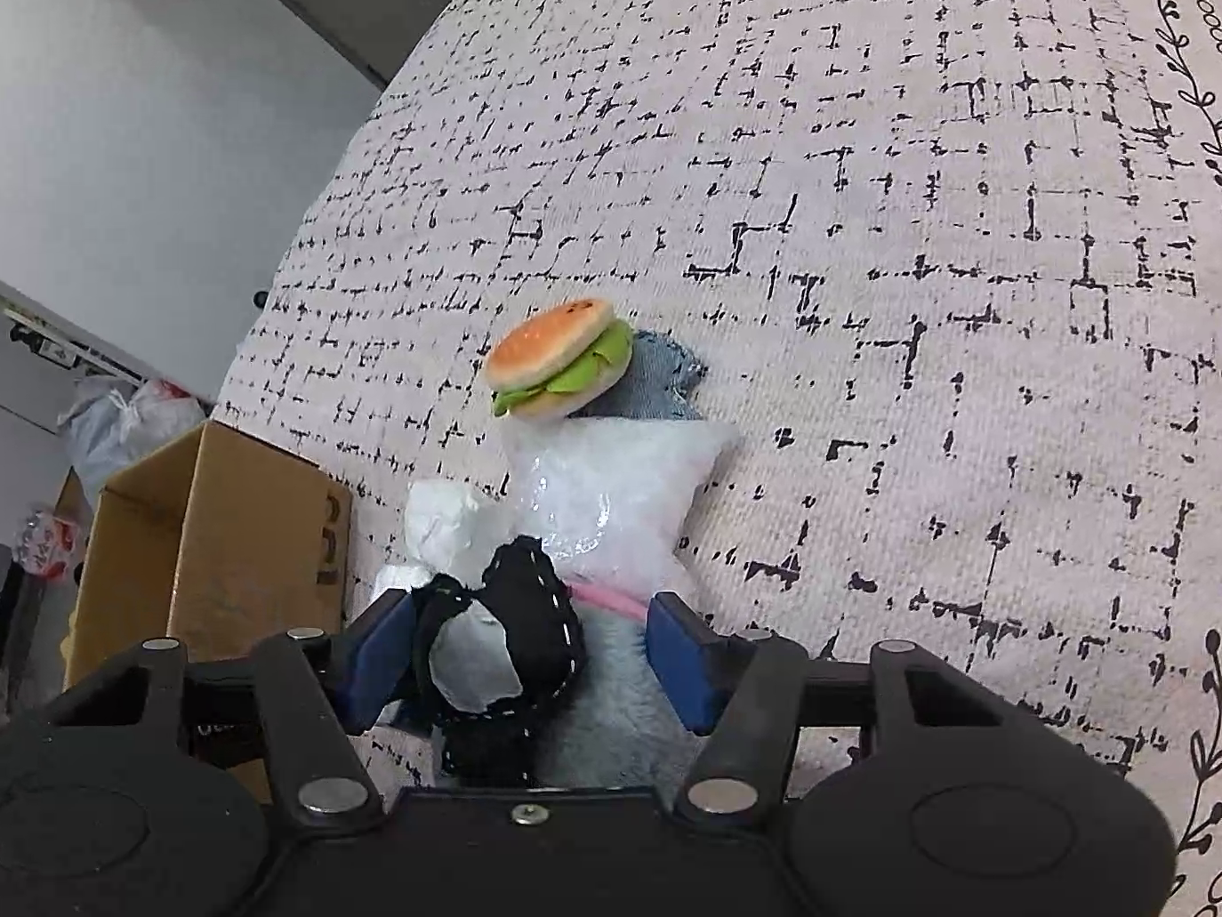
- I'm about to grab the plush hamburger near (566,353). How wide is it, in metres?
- Approx. 0.053 metres
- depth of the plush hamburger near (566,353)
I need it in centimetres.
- Approx. 21.5 centimetres
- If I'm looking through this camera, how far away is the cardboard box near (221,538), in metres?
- Approx. 0.275 metres
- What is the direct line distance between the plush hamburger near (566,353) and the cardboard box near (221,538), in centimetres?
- Approx. 17.7 centimetres
